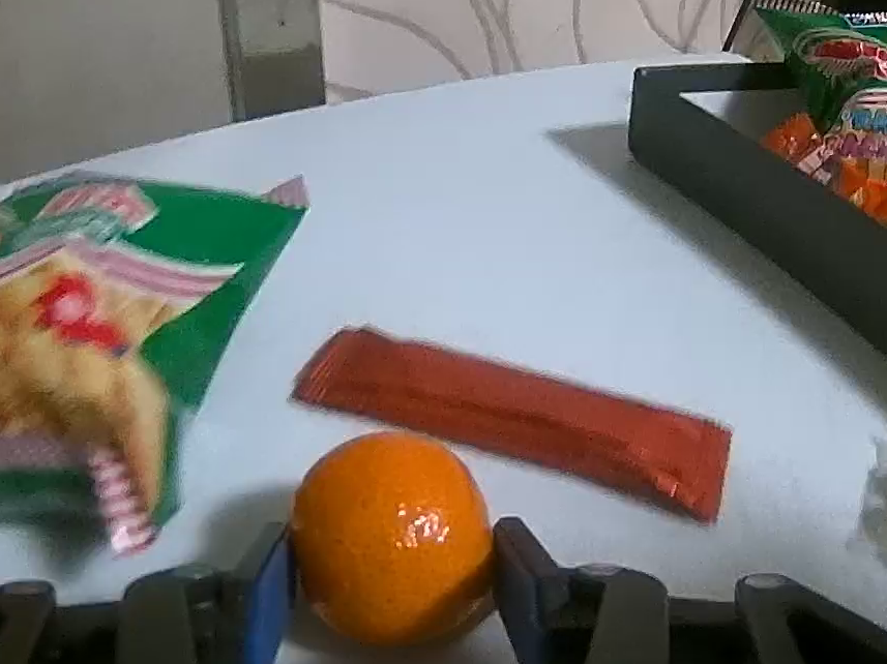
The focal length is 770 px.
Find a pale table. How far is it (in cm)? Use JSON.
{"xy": [481, 203], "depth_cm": 30.5}
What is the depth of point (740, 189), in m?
0.27
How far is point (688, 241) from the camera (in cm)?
28.2
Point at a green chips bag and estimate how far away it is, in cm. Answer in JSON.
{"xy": [47, 358], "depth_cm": 14.3}
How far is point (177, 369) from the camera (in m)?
0.19
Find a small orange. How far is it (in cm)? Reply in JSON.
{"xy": [393, 534], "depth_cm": 12.7}
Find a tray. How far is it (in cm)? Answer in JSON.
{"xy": [844, 234], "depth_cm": 22.9}
